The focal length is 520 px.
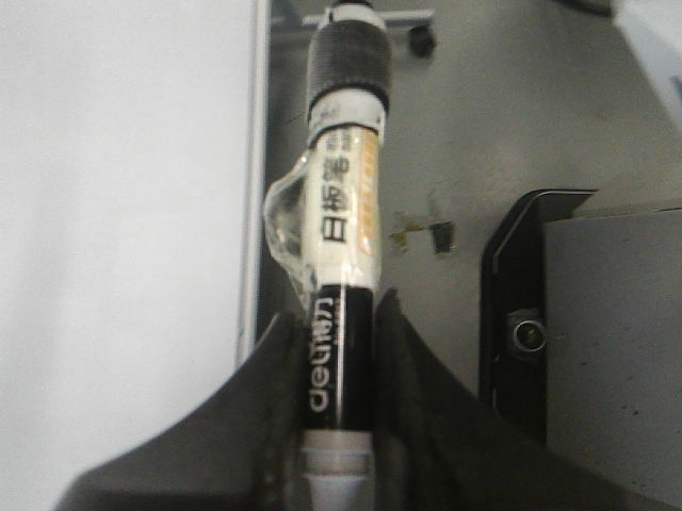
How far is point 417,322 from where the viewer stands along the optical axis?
106.5cm

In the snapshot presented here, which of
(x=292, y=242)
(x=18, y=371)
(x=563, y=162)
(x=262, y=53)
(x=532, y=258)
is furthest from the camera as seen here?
(x=563, y=162)

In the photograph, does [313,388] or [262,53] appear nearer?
[313,388]

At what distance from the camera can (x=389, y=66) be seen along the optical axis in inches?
5.44

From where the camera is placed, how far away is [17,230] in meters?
0.307

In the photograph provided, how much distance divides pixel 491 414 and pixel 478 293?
1.009 metres

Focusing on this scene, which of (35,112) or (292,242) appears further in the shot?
(35,112)

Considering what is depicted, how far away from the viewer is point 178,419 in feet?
1.250

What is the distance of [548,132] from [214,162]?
866 mm

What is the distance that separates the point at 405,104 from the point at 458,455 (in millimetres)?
1124

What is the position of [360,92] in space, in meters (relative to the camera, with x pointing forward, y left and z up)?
(0.129, -0.005, 0.035)

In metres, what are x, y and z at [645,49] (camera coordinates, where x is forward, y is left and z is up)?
(0.395, -0.228, 0.137)

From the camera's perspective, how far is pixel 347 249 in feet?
0.384

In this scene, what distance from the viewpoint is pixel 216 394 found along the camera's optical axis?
8.5 centimetres

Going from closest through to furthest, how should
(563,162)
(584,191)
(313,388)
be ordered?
(313,388) → (584,191) → (563,162)

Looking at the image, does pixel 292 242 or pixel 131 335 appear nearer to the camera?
pixel 292 242

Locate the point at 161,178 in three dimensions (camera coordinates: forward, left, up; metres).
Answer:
(0.379, 0.131, 0.039)

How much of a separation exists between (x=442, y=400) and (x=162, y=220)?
1.085ft

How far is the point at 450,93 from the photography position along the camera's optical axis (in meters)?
1.131

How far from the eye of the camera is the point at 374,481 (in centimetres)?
9.9

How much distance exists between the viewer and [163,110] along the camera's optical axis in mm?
383

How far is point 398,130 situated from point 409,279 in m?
0.324

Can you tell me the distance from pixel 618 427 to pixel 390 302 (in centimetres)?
62.3
